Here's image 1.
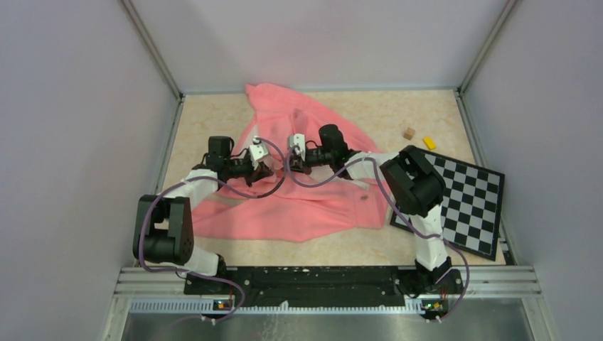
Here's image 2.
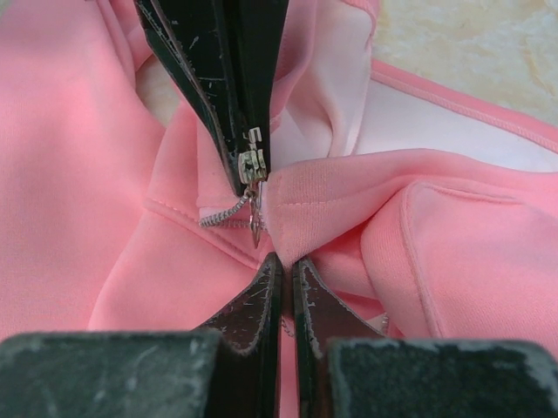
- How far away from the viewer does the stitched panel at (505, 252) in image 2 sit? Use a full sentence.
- The range from the camera to the stitched panel at (505, 252) in image 2 is 0.145 m.
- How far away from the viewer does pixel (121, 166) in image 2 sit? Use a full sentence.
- The depth at pixel (121, 166) in image 2 is 0.221 m.
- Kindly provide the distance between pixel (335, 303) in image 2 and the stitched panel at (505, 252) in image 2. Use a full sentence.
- The Euclidean distance from pixel (335, 303) in image 2 to the stitched panel at (505, 252) in image 2 measures 0.089 m.
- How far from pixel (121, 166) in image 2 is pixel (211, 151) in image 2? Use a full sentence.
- Measured point to point, pixel (211, 151) in image 2 and pixel (121, 166) in image 2 are 0.082 m apart.
